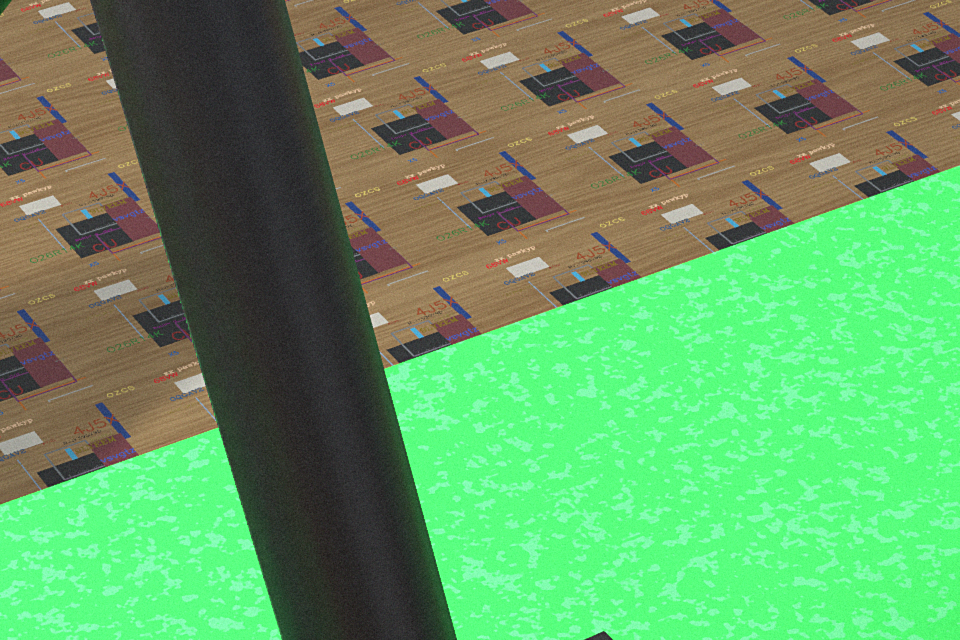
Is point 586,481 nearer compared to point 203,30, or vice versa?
point 203,30

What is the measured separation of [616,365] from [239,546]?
242 mm

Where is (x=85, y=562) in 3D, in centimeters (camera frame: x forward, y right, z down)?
(162.2, -19.4, 11.9)

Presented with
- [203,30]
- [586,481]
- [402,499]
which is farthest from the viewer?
[586,481]

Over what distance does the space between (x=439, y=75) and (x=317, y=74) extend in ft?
0.419

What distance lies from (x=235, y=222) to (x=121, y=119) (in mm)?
2378

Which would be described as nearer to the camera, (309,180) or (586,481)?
(309,180)

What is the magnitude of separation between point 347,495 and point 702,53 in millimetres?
2426

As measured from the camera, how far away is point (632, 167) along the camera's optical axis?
3280 millimetres

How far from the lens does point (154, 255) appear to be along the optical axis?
124.79 inches

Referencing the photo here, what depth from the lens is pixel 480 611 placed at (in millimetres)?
1584

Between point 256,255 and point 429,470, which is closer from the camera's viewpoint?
point 256,255

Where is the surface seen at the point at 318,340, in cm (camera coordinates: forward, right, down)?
(104.9, -5.1, 0.7)

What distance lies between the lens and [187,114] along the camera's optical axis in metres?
1.007

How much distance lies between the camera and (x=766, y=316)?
178.2 centimetres

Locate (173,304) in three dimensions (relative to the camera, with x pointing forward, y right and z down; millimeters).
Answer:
(3100, -288, -15)

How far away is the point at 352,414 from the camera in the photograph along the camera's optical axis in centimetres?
106.5

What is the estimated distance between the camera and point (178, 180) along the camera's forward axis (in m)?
1.022

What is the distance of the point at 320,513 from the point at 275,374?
5.4 centimetres

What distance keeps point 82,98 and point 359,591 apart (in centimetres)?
237.7

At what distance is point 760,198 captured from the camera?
10.588 feet

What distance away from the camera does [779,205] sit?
3216 millimetres

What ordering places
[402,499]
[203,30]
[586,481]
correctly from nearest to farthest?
[203,30] < [402,499] < [586,481]
